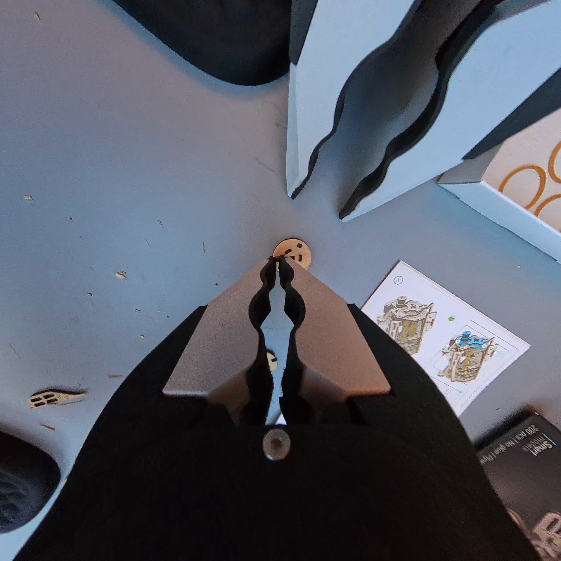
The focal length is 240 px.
the point at [104, 100] z distance from camera (centimetres) = 12.5
the point at [46, 477] minus the point at [146, 119] depth (centimetres) = 8.7
camera range to the point at [257, 20] (centimetres) = 10.3
the point at [261, 177] range from camera (centimetres) = 14.2
camera proximity the point at [85, 195] vs the point at [269, 488] = point at [269, 488]
real distance the point at [261, 177] to the point at [146, 119] (centimetres) = 6.9
